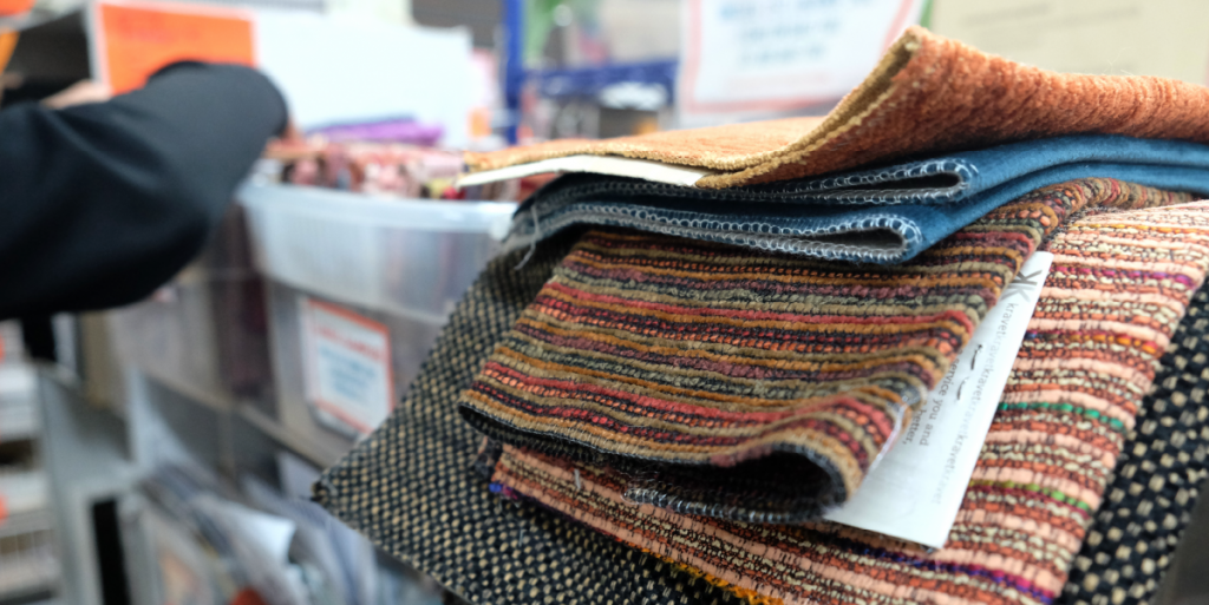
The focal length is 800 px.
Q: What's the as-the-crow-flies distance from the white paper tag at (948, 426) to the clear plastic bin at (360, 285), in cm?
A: My estimate is 50.8 cm.
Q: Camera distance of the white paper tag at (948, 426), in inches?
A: 12.2 in or so.
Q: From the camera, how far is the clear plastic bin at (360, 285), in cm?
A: The clear plastic bin at (360, 285) sits about 68.3 cm away.
